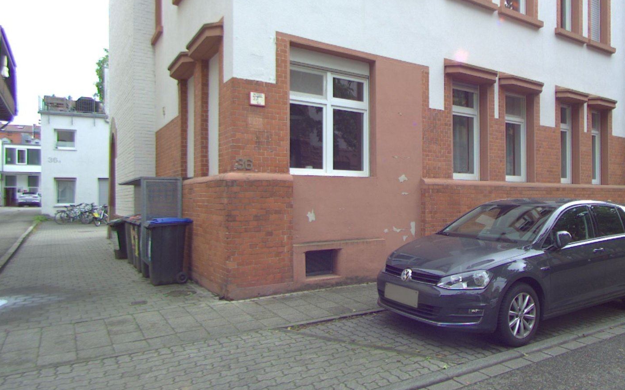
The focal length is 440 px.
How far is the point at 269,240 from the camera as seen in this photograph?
21.0 feet

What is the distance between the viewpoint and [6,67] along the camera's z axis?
3366 centimetres

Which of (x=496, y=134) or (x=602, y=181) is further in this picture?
(x=602, y=181)

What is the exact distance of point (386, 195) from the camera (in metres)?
7.60

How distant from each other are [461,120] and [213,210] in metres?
5.82

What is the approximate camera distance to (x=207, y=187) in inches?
263

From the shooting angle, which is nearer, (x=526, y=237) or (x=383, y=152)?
(x=526, y=237)

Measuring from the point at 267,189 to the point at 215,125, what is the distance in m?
1.30

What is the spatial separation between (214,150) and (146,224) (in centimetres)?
180

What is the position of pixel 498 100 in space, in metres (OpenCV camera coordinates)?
(3.98, -1.96, 9.10)

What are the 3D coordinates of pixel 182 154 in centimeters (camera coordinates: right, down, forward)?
(-260, -78, 907)

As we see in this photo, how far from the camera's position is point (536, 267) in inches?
172

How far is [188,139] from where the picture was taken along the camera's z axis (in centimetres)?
874

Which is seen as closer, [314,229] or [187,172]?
[314,229]

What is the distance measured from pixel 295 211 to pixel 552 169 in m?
6.96

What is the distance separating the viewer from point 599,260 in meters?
5.02

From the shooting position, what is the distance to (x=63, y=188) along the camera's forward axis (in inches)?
1183

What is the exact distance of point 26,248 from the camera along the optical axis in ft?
39.4

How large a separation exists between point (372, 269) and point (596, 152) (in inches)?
325

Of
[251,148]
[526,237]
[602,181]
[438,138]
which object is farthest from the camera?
[602,181]

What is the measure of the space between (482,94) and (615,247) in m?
4.70

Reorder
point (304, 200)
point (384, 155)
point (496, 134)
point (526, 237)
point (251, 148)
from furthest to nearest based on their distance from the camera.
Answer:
point (496, 134)
point (384, 155)
point (304, 200)
point (251, 148)
point (526, 237)

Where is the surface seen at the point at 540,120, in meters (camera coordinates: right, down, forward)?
(5.37, -1.69, 9.88)
